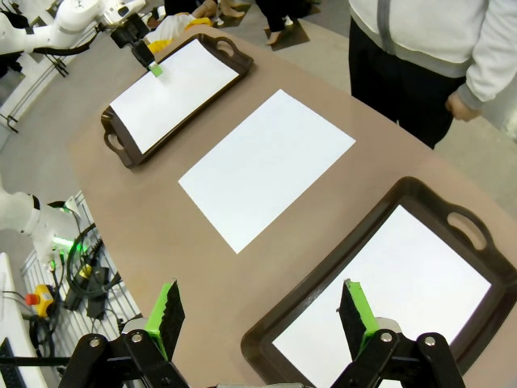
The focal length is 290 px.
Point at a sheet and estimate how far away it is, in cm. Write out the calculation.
Location: (268, 161)
Edges: (207, 217), (318, 115)
Size in the image = sqrt((318 - 207)^2 + (217 - 115)^2) = 151 px
Actual size ≈ 29.4 cm
Distance = focal length * actual size / size in the image = 290 * 29.4 / 151 = 56.5 cm
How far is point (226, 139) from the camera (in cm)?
59.1
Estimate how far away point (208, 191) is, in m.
0.555
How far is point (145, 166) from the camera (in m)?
0.629
